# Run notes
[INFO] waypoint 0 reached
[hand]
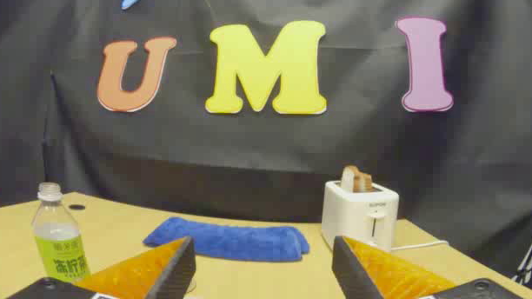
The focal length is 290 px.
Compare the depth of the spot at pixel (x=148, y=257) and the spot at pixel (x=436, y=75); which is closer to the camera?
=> The spot at pixel (x=148, y=257) is closer.
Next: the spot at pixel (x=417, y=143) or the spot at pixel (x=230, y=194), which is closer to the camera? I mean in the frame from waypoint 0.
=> the spot at pixel (x=417, y=143)
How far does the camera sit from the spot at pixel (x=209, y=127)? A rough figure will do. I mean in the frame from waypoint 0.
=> Close to 79 cm.
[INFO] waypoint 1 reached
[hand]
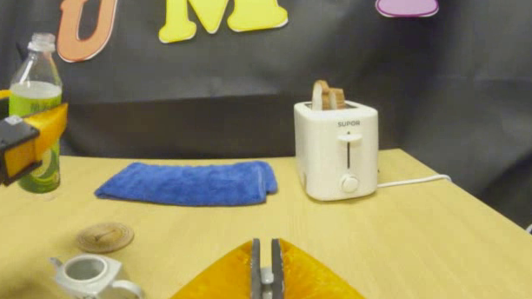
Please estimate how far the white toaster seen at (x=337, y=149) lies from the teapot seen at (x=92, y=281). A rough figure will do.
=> 37 cm
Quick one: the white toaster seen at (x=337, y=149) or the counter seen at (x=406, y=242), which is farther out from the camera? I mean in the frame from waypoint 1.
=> The more distant is the white toaster.
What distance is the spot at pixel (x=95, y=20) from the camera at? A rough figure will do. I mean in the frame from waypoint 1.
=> Maybe 67 cm.
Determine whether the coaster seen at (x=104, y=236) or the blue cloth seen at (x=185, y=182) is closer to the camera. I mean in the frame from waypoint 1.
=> The coaster is nearer the lens.
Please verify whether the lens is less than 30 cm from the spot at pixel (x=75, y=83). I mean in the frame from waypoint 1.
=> Nope
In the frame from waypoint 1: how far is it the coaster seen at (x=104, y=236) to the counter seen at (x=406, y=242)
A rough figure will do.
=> Close to 41 cm.
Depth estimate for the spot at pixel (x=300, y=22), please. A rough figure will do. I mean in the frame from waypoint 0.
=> That's 75 cm.
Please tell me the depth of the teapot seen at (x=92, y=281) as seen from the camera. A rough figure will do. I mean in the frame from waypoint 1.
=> The depth is 17 cm.
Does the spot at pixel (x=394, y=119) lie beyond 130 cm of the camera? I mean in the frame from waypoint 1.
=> Nope
